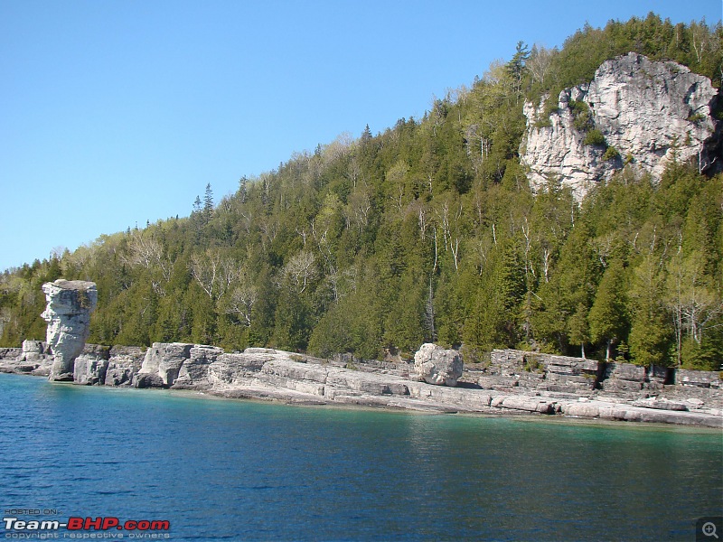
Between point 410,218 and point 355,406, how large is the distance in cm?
3241

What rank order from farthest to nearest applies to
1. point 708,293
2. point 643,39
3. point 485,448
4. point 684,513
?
point 643,39 → point 708,293 → point 485,448 → point 684,513

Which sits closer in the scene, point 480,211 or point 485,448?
point 485,448

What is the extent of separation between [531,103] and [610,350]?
3868cm

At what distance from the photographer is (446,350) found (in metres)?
52.8

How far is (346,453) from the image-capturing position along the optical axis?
30.2 m

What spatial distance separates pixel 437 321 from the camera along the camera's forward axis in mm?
62719

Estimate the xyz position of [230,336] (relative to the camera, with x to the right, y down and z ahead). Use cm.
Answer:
(-1648, 827, 7462)

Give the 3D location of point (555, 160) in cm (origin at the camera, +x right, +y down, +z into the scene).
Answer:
(2397, -1369, 7312)

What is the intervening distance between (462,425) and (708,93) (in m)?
52.5

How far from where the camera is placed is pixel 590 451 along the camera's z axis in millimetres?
31281

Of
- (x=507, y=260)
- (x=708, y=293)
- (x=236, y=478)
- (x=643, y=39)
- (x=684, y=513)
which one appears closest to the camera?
(x=684, y=513)

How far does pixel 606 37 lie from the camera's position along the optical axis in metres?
75.6

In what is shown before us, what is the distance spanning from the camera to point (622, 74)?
70.8 meters

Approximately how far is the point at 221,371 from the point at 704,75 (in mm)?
63905

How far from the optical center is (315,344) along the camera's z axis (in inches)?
2697

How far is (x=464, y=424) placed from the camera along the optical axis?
41.4 m

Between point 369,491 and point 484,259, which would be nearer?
point 369,491

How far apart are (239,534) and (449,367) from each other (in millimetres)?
35136

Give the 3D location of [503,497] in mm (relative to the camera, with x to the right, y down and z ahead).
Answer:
(5445, 8659, 22625)

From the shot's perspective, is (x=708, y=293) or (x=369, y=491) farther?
(x=708, y=293)

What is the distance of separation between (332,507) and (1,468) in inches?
641

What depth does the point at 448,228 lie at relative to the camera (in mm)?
73688
